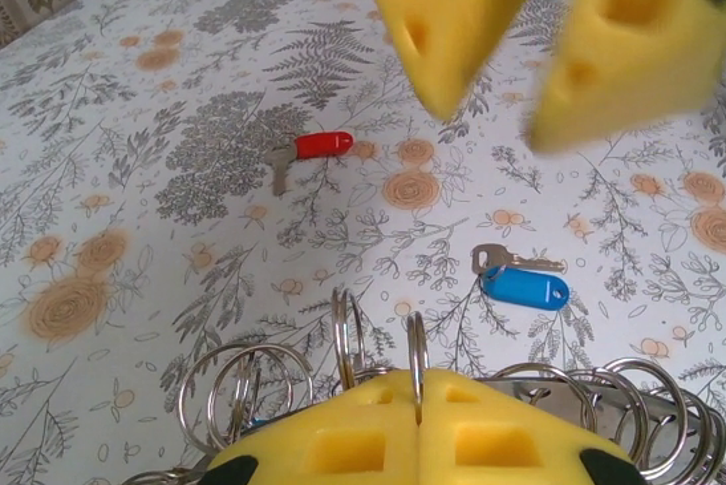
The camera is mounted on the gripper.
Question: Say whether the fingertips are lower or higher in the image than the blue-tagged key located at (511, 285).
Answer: Lower.

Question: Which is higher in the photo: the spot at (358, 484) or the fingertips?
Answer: The fingertips.

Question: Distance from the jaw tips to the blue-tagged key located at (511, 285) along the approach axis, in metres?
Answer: ~0.174 m.

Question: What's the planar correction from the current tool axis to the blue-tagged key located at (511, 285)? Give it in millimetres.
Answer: Right 56 mm, down 96 mm.

